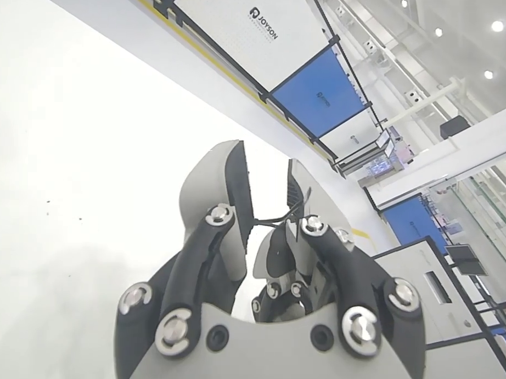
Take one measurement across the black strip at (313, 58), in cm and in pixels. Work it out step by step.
True size ≈ 87.5 cm
Opposite edges: (272, 93), (338, 37)
Size in pixels = √((338 - 272)² + (93 - 37)²) = 87 px
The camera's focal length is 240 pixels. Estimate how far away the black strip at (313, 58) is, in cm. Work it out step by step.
Distance from the camera = focal length · true size / size in pixels = 240 · 87.5 / 87 = 241.4 cm
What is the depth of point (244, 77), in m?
2.67
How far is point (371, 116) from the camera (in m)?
3.27
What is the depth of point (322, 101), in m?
3.01
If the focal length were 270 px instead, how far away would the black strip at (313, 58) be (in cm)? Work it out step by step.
Distance from the camera = focal length · true size / size in pixels = 270 · 87.5 / 87 = 271.6 cm
